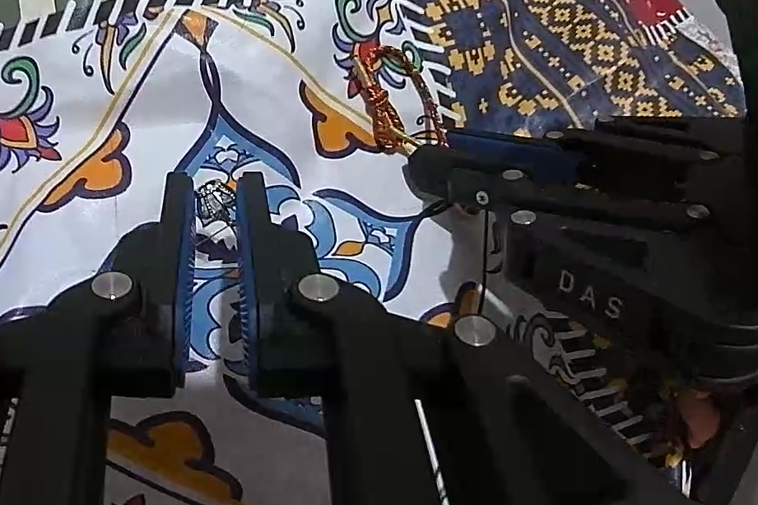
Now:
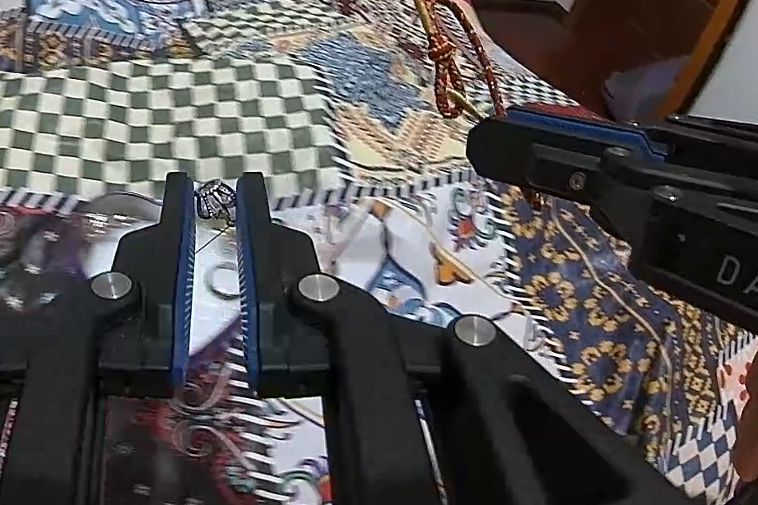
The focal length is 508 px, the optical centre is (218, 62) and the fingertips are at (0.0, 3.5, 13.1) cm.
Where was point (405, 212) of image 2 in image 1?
[245, 29]
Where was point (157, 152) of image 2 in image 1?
out of view
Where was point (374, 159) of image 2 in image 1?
out of view
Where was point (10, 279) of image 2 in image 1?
out of view
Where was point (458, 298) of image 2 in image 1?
[360, 181]
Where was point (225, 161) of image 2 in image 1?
out of view
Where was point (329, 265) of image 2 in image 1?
[111, 131]
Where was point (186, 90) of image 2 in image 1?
out of view
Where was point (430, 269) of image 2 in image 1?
[303, 130]
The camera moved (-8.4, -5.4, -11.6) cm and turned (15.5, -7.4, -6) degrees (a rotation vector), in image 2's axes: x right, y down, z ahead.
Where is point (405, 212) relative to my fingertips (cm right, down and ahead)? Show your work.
In image 1: (245, 29)
Lens distortion: too large to triangulate
Estimated depth ≈ 28.6 cm
Right of the camera ≈ 11.4 cm
Down from the camera ≈ 9.2 cm
From the fingertips = (right, down, depth) − fingertips = (11.4, 9.2, 28.6) − (0.0, 3.5, 13.1) = (11.4, 5.7, 15.5) cm
Would the fingertips close on that exact spot? no
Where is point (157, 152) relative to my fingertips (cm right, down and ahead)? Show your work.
In image 1: out of view, so can't triangulate
Estimated depth ≈ 31.0 cm
Right of the camera = (x − centre x) × depth ÷ focal length = (157 − 218) × 31.0 ÷ 508 = -3.7 cm
Down from the camera = (y − centre y) × depth ÷ focal length = (152 − 62) × 31.0 ÷ 508 = 5.5 cm
From the fingertips = (right, down, depth) − fingertips = (-3.7, 5.5, 31.0) − (0.0, 3.5, 13.1) = (-3.7, 2.0, 17.9) cm
Would the fingertips close on that exact spot? no
